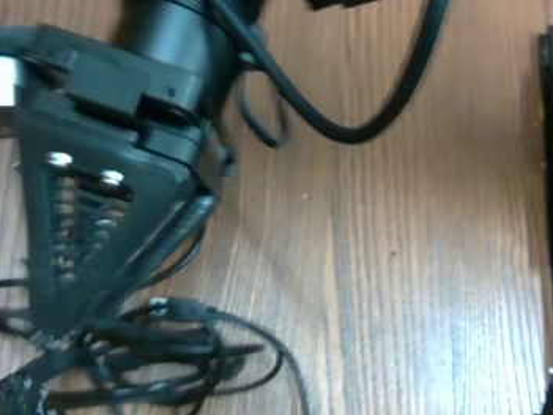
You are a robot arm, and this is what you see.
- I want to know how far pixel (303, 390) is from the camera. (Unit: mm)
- roughly 368 millimetres
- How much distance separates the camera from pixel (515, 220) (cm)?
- roughly 44.4 centimetres
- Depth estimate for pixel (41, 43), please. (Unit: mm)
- roughly 176 millimetres
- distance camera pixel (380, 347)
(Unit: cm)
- roughly 38.8 centimetres
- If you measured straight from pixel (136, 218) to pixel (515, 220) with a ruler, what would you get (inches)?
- roughly 14.6 inches
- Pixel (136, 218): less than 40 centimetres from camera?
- yep
